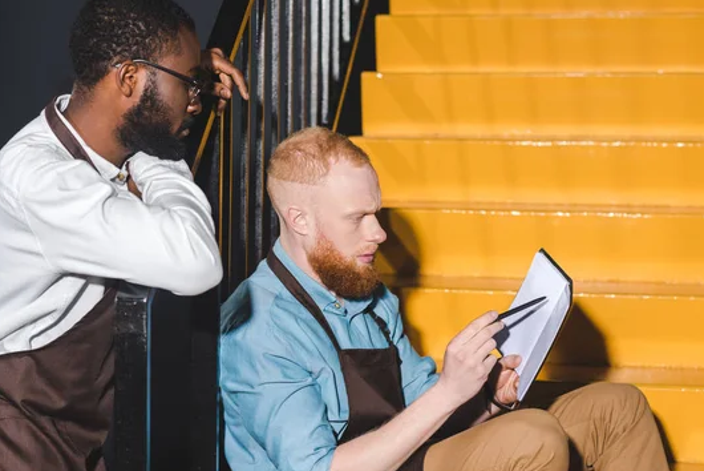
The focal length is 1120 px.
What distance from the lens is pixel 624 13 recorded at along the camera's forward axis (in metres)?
3.59

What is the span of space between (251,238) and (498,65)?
1.11 m

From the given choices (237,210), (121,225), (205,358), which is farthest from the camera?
(237,210)

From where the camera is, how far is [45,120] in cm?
192

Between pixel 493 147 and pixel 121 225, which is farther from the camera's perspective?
pixel 493 147

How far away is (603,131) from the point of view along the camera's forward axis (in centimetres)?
338

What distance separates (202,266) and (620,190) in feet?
5.81

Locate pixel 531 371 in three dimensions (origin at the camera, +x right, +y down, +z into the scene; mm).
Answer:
(342, 259, 2123)

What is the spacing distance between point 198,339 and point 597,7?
2.13m

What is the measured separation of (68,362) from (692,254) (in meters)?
1.84

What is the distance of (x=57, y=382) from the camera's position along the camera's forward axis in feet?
6.15

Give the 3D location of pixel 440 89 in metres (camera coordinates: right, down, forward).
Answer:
(0.27, -0.45, 3.47)

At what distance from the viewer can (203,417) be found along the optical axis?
84.0 inches

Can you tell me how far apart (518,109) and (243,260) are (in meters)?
1.14

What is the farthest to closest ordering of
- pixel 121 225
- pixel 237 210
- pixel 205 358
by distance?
pixel 237 210 → pixel 205 358 → pixel 121 225

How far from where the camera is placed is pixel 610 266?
10.2 feet

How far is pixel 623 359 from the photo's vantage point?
2.93m

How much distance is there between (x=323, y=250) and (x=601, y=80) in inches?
60.1

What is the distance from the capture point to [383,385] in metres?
2.18

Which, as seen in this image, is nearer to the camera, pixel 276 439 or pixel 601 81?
pixel 276 439

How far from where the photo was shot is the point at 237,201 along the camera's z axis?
11.5 ft

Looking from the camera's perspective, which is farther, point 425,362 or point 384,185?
point 384,185

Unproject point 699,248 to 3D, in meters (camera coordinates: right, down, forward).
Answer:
(0.95, 0.03, 3.04)
